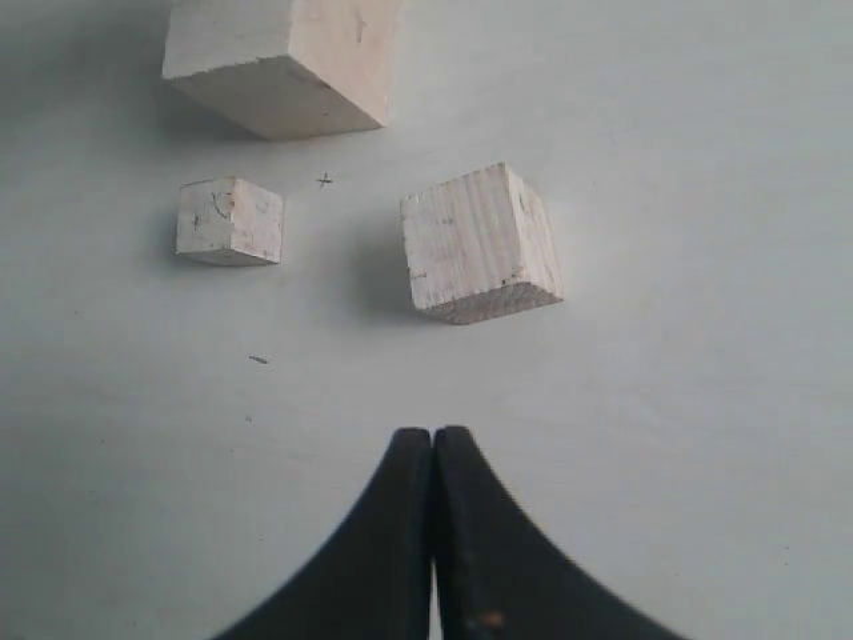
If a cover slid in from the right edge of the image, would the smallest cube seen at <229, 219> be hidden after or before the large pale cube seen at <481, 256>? after
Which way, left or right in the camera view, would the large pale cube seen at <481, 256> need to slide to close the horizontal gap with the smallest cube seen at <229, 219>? left
